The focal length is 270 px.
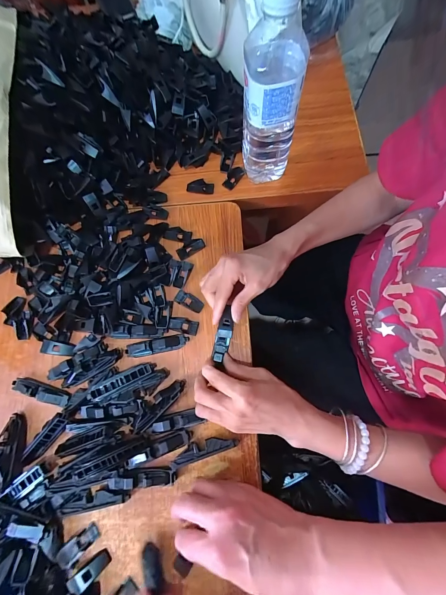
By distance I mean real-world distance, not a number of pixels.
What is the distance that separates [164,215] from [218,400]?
27.6cm

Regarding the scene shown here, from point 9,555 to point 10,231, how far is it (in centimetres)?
35.4

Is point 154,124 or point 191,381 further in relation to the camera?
point 154,124

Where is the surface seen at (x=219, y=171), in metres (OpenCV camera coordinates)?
(-0.005, -0.201, 0.423)

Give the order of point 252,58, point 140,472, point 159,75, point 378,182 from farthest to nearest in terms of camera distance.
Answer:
point 159,75, point 378,182, point 140,472, point 252,58

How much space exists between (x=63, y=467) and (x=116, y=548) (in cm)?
10.8

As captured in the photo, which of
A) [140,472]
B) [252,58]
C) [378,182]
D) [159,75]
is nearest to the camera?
[252,58]

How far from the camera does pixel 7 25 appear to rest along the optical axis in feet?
1.157

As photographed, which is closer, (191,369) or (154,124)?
(191,369)

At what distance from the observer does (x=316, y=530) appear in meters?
0.236

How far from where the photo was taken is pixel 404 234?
30.5 cm

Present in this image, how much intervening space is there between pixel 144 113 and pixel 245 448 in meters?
0.495

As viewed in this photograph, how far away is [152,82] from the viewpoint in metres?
0.396

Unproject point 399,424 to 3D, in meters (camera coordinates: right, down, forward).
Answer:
(0.250, 0.179, 0.375)

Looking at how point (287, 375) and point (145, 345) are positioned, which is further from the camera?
point (287, 375)

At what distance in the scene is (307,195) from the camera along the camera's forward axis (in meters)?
0.411

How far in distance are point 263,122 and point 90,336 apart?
345mm

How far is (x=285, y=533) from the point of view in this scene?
0.237 meters

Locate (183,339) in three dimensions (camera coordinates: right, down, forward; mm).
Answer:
(-53, 56, 350)

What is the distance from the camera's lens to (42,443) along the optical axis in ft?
1.048

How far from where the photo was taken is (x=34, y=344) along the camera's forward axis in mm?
365

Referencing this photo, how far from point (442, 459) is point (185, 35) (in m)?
0.725

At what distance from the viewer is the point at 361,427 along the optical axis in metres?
0.292
